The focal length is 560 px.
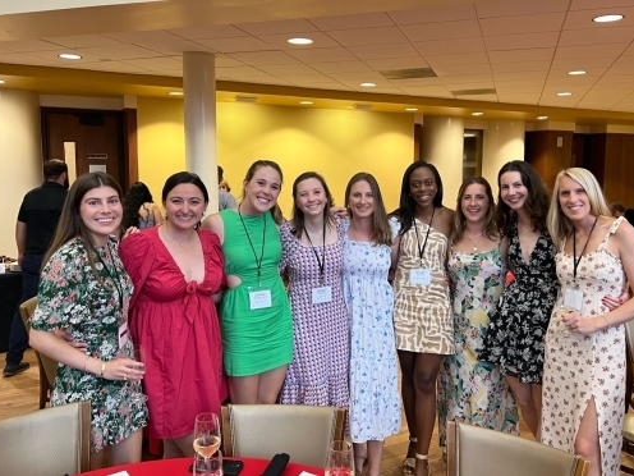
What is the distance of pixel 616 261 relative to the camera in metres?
2.29

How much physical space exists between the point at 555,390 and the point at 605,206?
84 cm

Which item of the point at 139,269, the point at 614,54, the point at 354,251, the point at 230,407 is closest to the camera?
the point at 230,407

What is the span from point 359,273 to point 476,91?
5.93 metres

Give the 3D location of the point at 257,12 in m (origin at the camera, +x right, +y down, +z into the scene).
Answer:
(-0.37, -1.40, 3.48)

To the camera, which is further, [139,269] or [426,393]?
[426,393]

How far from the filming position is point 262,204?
2542 millimetres

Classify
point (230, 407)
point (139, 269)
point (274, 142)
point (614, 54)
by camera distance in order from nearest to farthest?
point (230, 407)
point (139, 269)
point (614, 54)
point (274, 142)

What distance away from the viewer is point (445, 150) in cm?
1015

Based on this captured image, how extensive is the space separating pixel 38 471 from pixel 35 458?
0.04 m

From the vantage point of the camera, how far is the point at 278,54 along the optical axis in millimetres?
5359

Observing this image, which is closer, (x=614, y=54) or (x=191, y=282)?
(x=191, y=282)

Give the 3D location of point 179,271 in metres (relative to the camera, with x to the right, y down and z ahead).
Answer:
(-0.56, 0.14, 2.28)

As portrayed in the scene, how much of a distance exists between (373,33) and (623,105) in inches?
271

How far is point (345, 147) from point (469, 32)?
4873 millimetres

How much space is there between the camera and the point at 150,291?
225 cm

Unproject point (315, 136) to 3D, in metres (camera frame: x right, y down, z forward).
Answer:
(-0.03, -1.64, 9.00)

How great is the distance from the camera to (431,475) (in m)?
3.08

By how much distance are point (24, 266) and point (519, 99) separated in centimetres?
729

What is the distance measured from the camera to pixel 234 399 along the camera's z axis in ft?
8.56

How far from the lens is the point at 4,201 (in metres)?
6.80

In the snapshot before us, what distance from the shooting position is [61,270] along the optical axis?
1950mm

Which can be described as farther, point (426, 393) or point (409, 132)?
point (409, 132)
